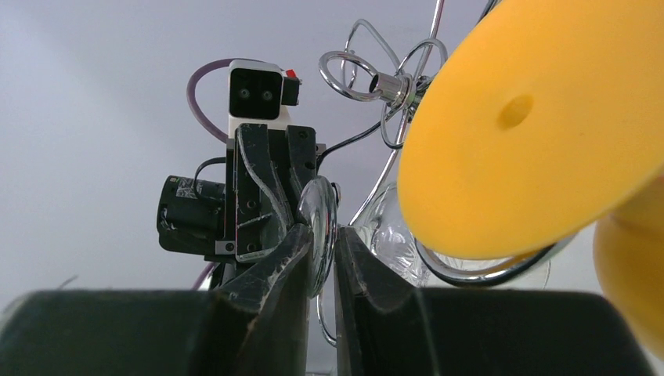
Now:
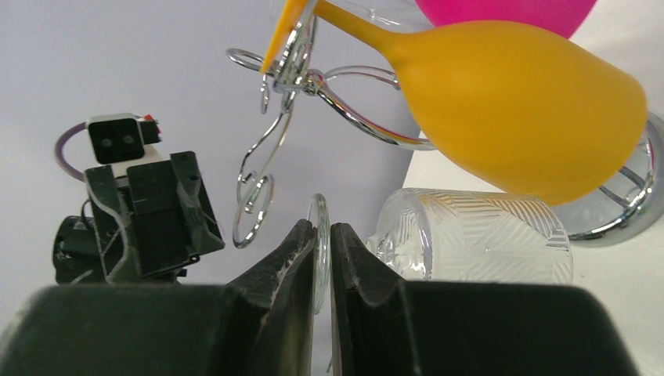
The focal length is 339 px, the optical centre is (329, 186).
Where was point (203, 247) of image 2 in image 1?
moved
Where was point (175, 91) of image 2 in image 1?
[236, 25]
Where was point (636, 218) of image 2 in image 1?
out of view
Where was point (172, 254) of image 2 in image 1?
moved
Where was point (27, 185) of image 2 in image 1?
[87, 115]
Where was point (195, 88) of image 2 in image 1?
[257, 24]
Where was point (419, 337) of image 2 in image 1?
on the gripper
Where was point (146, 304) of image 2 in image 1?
on the gripper
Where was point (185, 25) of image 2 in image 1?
out of view
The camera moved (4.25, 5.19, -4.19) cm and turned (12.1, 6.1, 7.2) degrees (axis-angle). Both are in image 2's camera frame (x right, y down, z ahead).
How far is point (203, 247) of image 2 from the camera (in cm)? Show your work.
Match in image 1: it moved, so can't triangulate
Estimated depth ≈ 28.2 cm
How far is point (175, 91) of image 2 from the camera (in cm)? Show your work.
Match in image 1: (236, 25)
Lens distortion: small
Corrected for the turn = (236, 25) rotated by (-12.1, -6.1, -7.2) degrees = (189, 116)
Shift in y = 116 - 91 = 25 px
Pixels from centre = 116 - 186 = -70 px
Depth = (focal length * move down - pixels from centre * move ahead) / shift = (339 * 5.19 - (-70) * (-4.19)) / 25 = (1759.41 - 293.3) / 25 = 1466.11 / 25 = 58.6 cm
